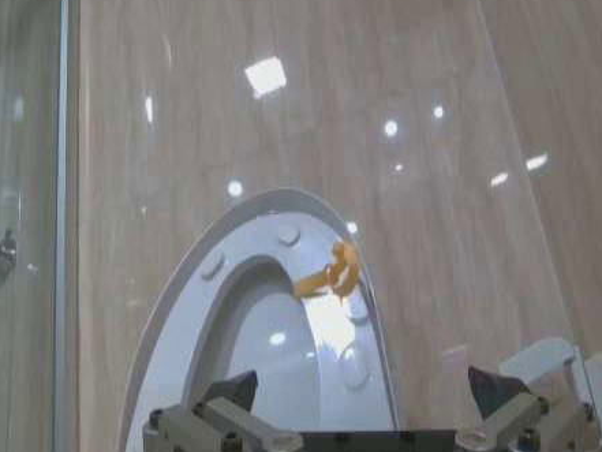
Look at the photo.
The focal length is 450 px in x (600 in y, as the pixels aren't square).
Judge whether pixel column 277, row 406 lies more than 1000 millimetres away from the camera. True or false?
false
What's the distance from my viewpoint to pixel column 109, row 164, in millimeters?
1182 millimetres
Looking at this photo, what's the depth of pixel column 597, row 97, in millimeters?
444 millimetres
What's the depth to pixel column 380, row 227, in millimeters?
897 millimetres
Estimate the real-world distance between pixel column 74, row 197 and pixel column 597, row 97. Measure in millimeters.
1147 millimetres
